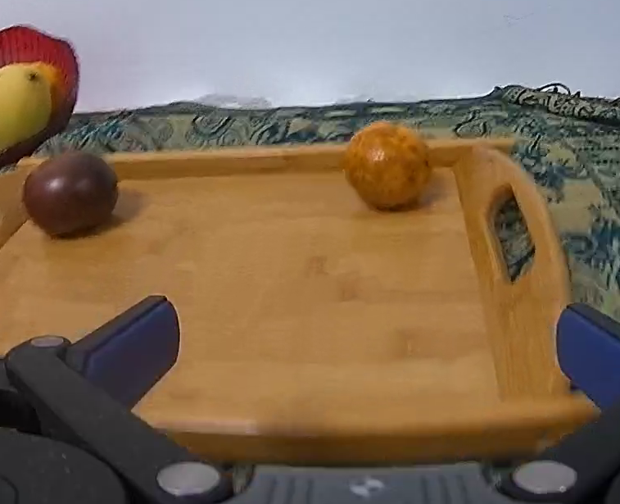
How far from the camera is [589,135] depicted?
468mm

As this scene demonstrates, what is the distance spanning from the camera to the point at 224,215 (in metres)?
0.380

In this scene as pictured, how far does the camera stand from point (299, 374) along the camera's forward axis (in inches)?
9.98

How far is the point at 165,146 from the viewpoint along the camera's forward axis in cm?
49.8

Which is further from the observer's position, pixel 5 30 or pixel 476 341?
pixel 5 30

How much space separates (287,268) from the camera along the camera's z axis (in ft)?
1.057

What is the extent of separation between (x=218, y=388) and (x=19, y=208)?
23.6 cm

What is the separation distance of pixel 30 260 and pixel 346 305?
0.201 metres

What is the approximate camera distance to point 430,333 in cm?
26.5

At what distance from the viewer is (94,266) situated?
1.120 feet

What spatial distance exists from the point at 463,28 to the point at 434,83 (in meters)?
0.073

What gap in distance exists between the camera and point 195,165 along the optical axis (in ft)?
1.408

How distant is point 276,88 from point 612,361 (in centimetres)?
64.4

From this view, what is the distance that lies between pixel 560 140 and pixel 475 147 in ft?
0.403

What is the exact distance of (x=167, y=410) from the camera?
21.6 cm

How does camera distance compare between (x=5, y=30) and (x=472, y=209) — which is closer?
(x=472, y=209)

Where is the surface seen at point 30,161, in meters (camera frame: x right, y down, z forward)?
(-0.225, -0.065, 0.449)

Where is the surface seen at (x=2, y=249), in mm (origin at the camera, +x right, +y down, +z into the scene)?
(-203, 5, 368)

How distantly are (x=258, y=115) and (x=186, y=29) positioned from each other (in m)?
0.228

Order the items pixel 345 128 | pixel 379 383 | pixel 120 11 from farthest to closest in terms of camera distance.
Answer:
1. pixel 120 11
2. pixel 345 128
3. pixel 379 383

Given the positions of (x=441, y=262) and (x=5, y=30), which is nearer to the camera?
(x=441, y=262)

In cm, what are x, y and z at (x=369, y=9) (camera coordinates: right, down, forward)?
(6.4, -26.9, 63.9)

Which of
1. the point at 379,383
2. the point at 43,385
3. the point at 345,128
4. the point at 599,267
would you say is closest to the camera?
the point at 43,385
